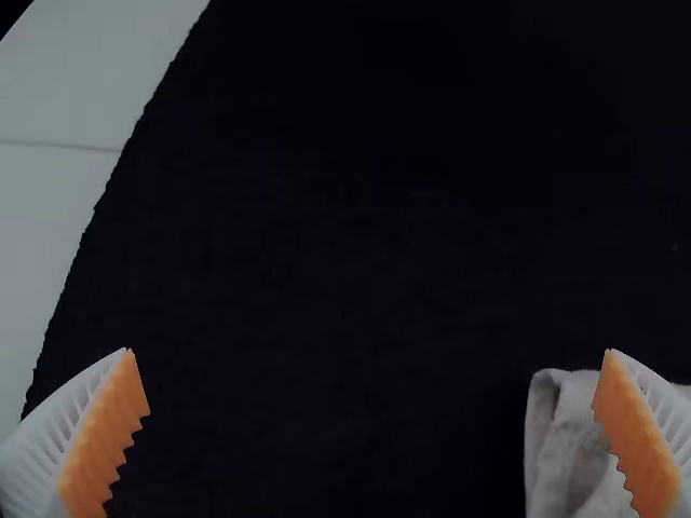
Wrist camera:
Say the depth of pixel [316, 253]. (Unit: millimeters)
Around 286mm.
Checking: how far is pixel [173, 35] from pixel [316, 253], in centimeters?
Around 22.3cm.
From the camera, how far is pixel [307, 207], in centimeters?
Around 29.8cm.
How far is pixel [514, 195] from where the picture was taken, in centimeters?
Around 31.6cm.
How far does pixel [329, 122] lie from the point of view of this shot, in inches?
Around 12.9in.
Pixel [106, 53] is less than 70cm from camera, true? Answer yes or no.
Yes.
